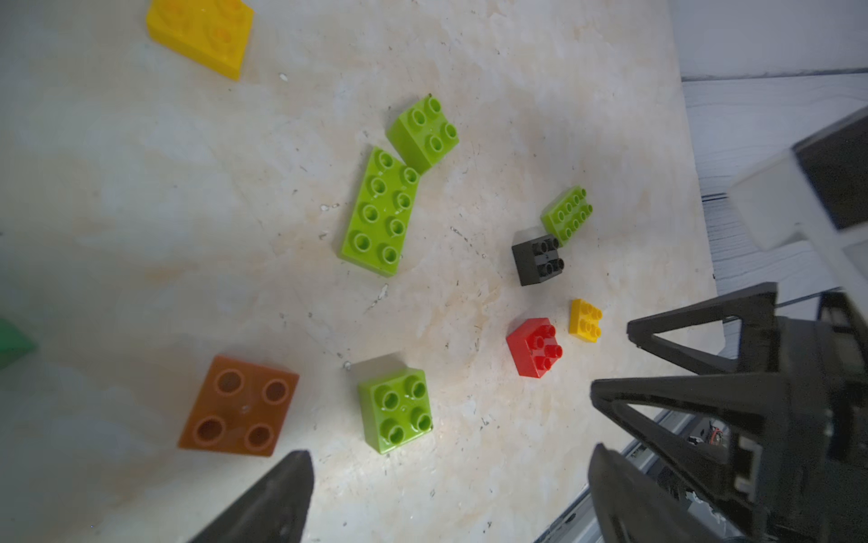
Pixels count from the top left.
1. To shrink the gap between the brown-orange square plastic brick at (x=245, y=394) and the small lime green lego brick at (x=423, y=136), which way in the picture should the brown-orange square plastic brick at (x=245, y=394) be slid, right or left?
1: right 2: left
1
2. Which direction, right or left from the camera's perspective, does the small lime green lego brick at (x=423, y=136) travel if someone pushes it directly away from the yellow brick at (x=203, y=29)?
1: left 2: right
2
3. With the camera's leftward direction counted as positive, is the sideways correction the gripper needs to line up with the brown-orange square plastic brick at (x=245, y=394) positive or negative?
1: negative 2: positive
2
